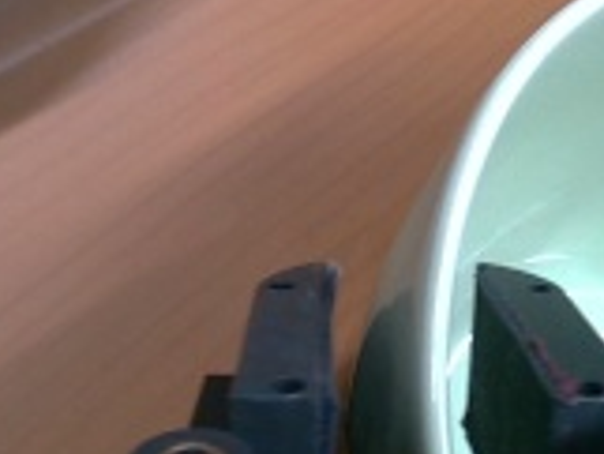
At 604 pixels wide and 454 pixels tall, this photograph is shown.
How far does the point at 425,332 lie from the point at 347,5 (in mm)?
111

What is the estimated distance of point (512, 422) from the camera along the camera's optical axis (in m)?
0.08

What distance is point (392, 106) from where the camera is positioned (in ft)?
0.52

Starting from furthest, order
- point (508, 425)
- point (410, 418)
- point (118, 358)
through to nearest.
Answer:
1. point (118, 358)
2. point (508, 425)
3. point (410, 418)

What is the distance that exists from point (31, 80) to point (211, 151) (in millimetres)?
31

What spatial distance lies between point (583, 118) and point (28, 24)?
0.09m

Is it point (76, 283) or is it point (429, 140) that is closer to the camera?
point (76, 283)

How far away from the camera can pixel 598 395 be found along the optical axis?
2.79 inches

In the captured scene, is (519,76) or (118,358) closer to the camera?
(519,76)

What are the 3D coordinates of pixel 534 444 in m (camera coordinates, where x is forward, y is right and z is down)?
(0.075, 0.022, 0.021)

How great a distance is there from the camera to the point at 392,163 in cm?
15.3

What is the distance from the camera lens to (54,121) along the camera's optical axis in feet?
0.43

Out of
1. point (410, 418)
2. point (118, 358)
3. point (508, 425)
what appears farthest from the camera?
point (118, 358)

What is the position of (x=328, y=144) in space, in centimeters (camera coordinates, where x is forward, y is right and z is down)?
(15.0, 0.5, -1.5)

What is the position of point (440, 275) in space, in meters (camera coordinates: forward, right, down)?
(0.064, 0.011, 0.004)

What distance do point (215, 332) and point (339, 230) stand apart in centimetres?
3.0

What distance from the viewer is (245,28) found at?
5.97 inches

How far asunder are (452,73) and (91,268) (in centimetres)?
8.2

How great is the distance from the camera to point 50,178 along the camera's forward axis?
5.09 inches

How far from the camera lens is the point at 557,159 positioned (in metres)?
0.13

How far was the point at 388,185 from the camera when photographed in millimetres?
151

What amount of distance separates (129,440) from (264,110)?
0.06 metres

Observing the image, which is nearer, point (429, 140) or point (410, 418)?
point (410, 418)
